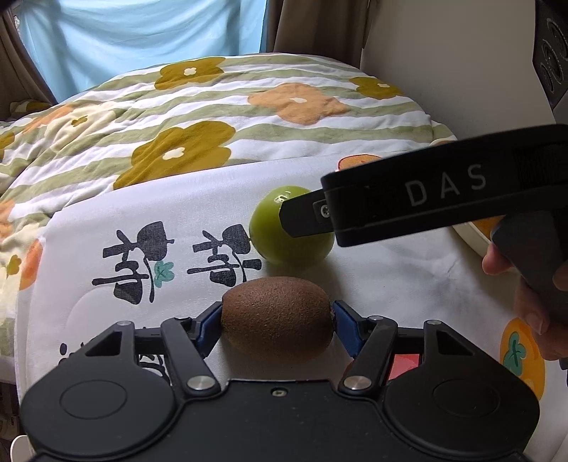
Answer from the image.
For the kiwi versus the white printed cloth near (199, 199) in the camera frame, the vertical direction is down.
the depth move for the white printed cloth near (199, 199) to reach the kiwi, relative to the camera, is closer
